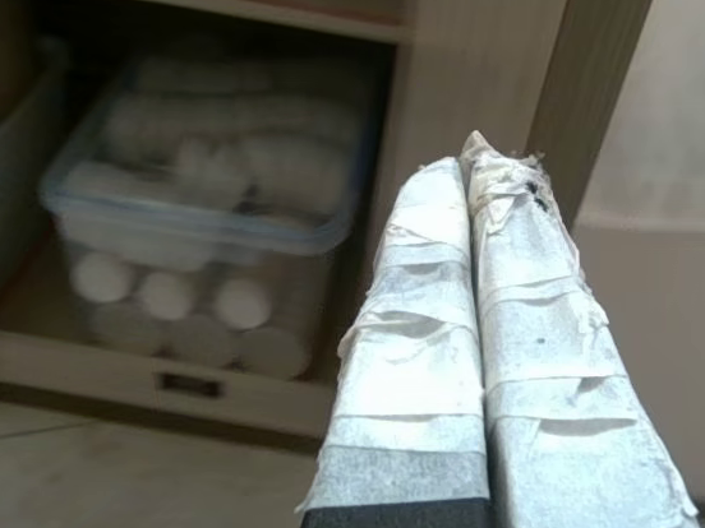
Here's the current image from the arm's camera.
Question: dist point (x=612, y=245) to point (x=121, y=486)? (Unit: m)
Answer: That's roughly 0.587 m.

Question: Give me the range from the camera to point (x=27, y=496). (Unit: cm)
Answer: Estimated at 90.4 cm.

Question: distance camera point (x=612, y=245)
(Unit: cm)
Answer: I'd say 70.0 cm.

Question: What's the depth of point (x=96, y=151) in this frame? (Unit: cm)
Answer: Point (x=96, y=151) sits about 89.0 cm away.

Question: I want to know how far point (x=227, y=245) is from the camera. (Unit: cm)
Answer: About 80.0 cm.

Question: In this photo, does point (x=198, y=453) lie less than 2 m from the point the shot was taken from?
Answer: Yes.

